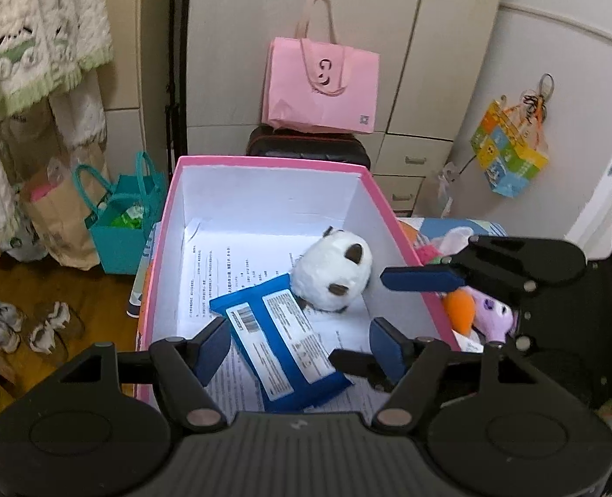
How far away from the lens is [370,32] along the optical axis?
0.829m

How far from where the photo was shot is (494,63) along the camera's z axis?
0.921m

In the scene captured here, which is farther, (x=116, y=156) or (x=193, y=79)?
(x=116, y=156)

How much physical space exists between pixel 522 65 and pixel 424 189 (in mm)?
679

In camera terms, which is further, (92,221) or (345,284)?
(92,221)

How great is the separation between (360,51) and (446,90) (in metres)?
0.422

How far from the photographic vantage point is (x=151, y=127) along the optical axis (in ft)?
3.371

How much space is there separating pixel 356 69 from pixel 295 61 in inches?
6.85

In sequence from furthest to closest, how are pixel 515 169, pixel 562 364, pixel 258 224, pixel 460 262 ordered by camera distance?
pixel 515 169 > pixel 258 224 > pixel 460 262 > pixel 562 364

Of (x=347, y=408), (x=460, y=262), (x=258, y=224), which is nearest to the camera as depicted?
(x=460, y=262)

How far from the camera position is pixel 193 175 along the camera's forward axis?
32.1 cm

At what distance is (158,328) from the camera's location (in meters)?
0.199

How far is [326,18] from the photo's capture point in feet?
2.528

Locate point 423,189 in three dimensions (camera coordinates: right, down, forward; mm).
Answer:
(503, -252, 1318)

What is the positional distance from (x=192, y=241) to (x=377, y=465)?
1.163 feet

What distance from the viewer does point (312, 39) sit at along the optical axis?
81.0 centimetres

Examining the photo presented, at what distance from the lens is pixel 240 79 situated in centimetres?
86.0

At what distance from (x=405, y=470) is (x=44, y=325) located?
1.190 m

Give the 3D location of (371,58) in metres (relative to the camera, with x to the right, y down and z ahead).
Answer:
(0.194, -0.550, 0.817)

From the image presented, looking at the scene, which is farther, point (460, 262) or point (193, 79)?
point (193, 79)

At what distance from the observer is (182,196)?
12.98 inches

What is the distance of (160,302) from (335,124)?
78.6cm

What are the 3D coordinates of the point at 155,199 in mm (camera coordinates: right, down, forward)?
(-462, -152, 921)
